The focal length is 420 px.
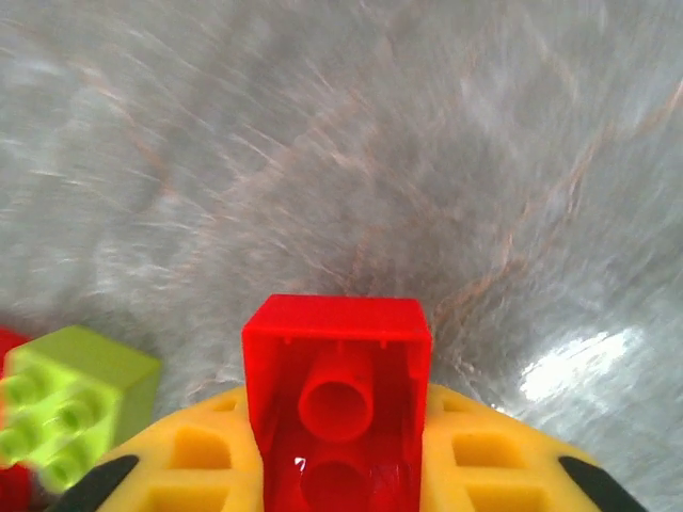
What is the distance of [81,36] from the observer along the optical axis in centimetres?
10.9

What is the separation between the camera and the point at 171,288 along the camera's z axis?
0.382ft

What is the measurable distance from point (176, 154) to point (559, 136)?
94 millimetres

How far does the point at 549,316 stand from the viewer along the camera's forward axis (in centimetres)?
9.9

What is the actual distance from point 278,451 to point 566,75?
94mm

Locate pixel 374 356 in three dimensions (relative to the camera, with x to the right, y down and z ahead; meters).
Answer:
(0.005, 0.019, 0.077)

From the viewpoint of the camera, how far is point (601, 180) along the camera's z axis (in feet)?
0.302

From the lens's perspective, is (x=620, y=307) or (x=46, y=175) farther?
(x=46, y=175)

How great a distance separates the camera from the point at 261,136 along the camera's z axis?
0.105 meters

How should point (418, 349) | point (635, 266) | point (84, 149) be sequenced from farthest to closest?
point (84, 149)
point (635, 266)
point (418, 349)

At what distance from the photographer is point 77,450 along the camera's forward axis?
4.22 inches

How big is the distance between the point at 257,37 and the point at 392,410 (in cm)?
9.0

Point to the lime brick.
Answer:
(69,405)

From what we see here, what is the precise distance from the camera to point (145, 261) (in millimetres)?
117

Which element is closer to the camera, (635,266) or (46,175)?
(635,266)

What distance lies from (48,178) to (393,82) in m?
0.100

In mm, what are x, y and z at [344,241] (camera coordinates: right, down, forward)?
(0, -3, 105)

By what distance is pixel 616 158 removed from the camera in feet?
0.297
